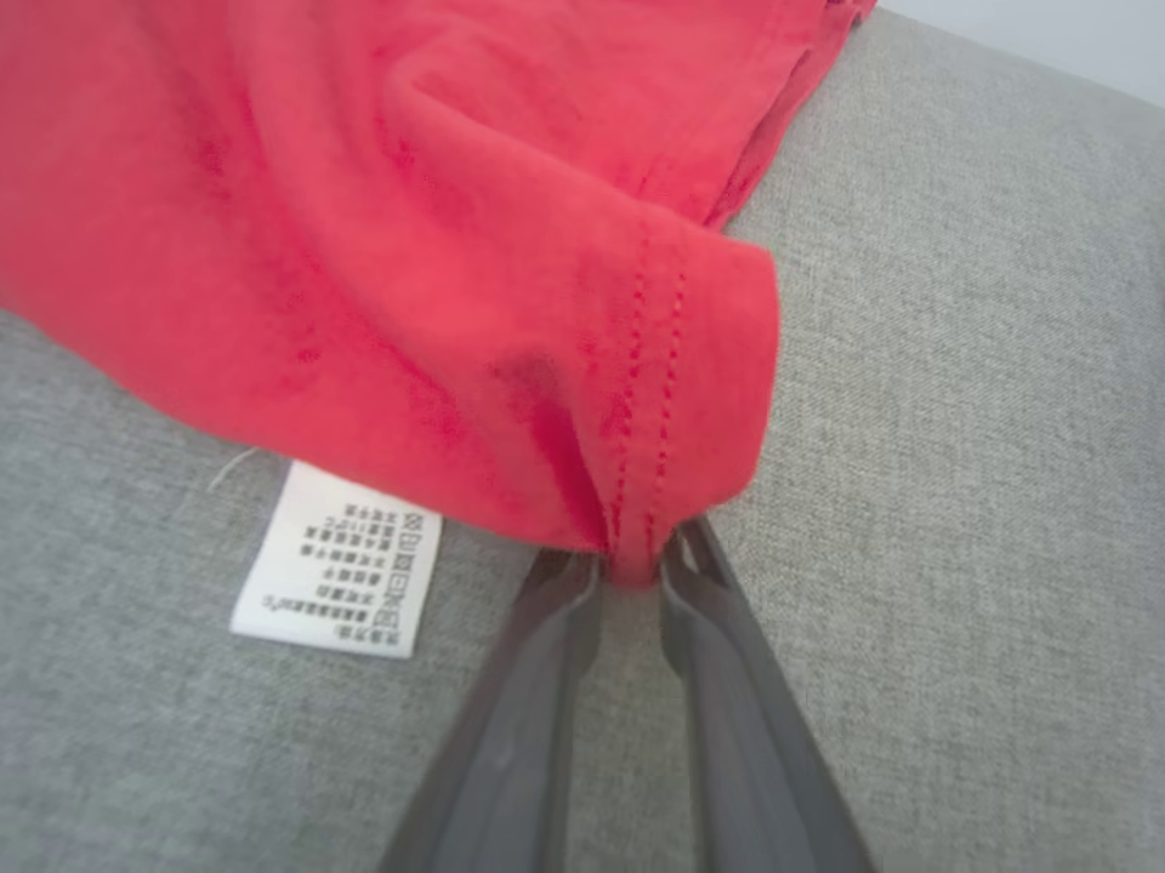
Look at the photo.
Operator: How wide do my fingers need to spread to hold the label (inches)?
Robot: About 1.1 in across.
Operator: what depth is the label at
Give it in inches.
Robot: Approximately 3.7 in.
